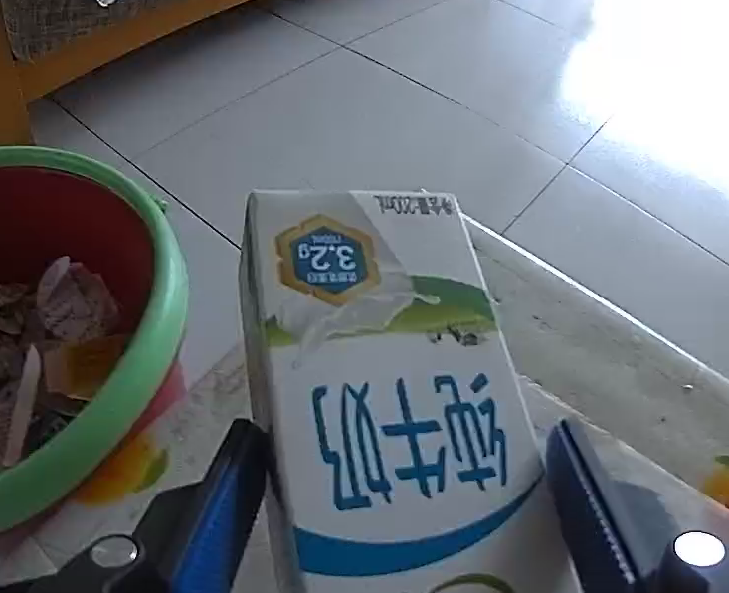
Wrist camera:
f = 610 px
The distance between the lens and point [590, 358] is 12.5 inches.
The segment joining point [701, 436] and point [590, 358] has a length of 3.1 inches.
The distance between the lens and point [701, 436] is 11.5 inches.
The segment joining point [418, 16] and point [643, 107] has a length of 24.6 inches.
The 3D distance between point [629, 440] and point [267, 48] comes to 49.0 inches.
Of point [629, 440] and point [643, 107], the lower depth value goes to point [629, 440].
